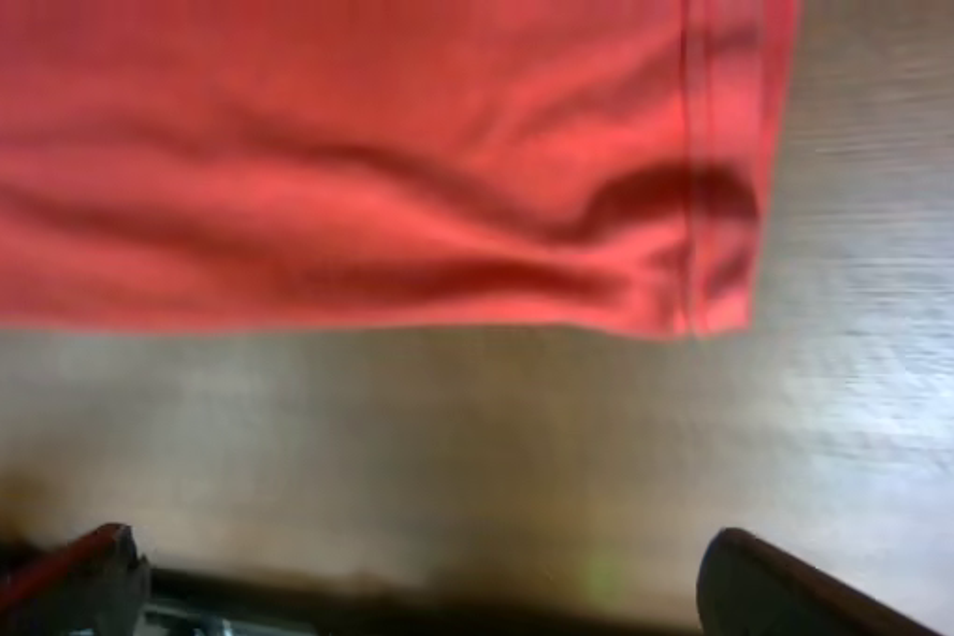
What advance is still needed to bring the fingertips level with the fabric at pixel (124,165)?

0.172 m

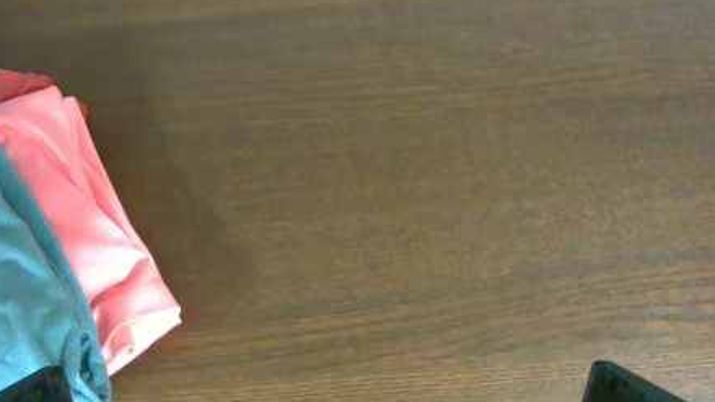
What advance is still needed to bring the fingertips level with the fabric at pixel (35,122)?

0.233 m

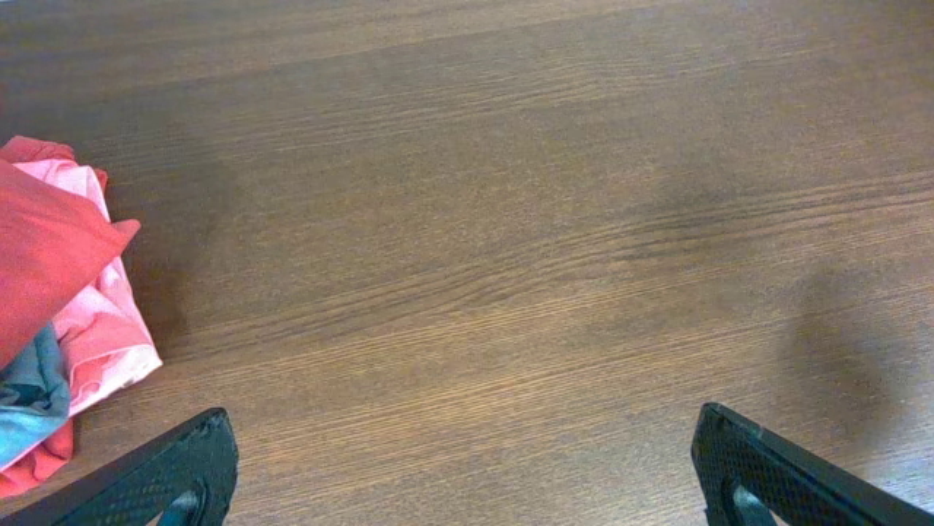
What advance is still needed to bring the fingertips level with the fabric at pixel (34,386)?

0.133 m

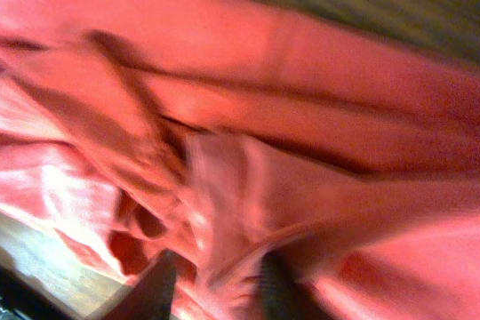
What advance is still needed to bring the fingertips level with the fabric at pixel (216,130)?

0.050 m

